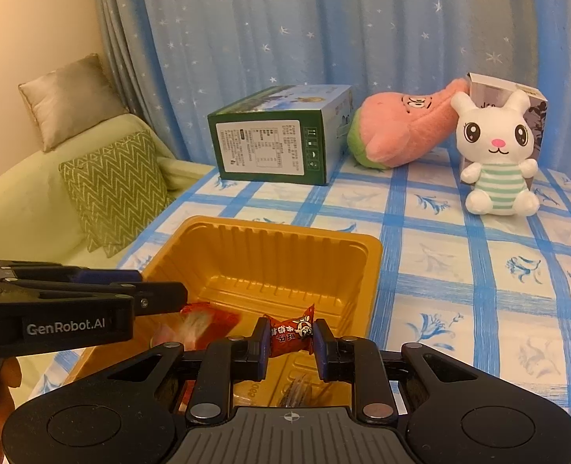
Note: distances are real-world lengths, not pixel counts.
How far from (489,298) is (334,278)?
0.176 metres

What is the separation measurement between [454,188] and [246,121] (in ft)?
1.171

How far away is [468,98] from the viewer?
35.2cm

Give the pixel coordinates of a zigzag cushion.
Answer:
(113,188)

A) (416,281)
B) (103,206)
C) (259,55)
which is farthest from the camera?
(103,206)

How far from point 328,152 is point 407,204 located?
148mm

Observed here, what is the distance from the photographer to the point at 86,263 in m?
0.962

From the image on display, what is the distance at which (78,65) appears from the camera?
97.7cm

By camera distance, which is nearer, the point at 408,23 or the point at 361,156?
the point at 361,156

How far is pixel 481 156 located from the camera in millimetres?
336

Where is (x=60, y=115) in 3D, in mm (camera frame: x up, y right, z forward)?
(511, -943, 895)

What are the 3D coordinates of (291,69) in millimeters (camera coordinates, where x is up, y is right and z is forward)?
(461, 16, 745)

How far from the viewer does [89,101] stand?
1002mm

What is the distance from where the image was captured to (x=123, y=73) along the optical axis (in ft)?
3.684

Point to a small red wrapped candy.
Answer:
(292, 331)

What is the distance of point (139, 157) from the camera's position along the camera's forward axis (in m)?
1.042

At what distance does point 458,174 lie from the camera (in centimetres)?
46.1

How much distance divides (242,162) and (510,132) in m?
0.431

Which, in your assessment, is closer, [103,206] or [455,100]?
[455,100]
